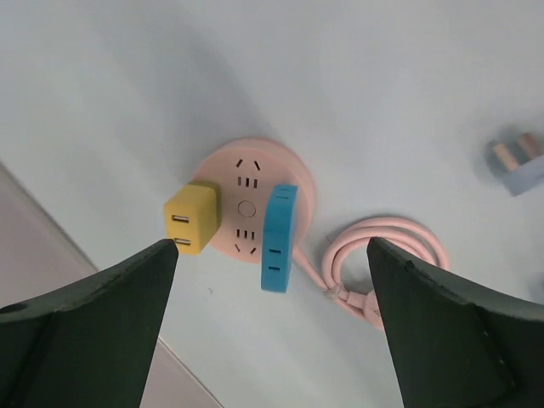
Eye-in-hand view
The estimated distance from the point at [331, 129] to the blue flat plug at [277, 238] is 0.098 m.
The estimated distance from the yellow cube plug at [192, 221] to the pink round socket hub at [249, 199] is 0.050 m.
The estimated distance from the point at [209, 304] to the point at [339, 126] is 0.228 m.
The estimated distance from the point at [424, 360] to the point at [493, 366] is 0.032 m.
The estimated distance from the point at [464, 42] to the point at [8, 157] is 0.410 m.
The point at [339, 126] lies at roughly 0.246 m from the camera.
